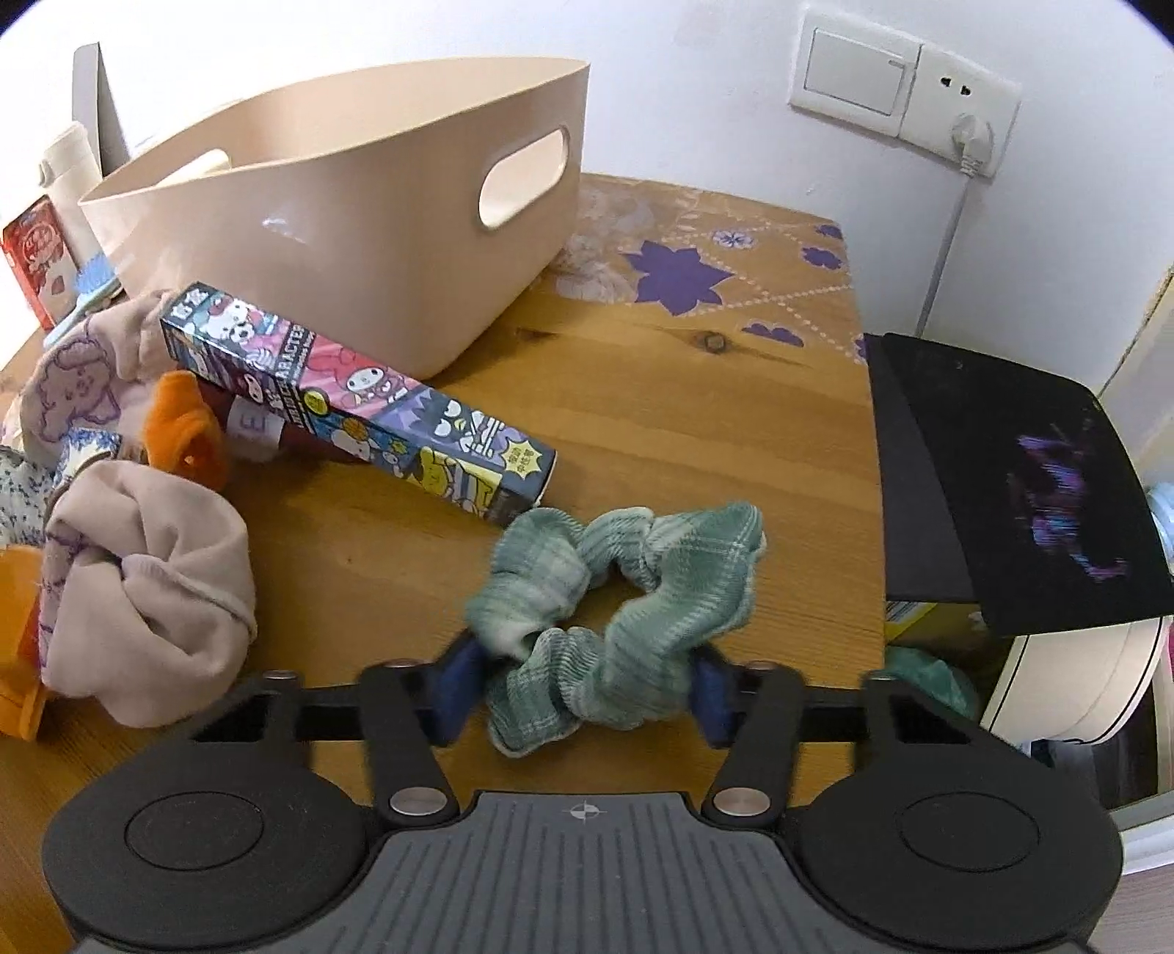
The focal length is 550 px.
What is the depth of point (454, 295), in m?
0.206
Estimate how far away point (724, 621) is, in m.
0.111
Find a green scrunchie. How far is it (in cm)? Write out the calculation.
Position in the image: (695, 561)
Opposite edges: (481, 642), (753, 585)
Apparent size = √((753 − 481)² + (642 − 585)²) = 278 px
Physical size ≈ 6.4 cm
Distance from the camera = focal length × physical size / apparent size = 550 × 6.4 / 278 = 12.7 cm
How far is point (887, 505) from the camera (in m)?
0.279
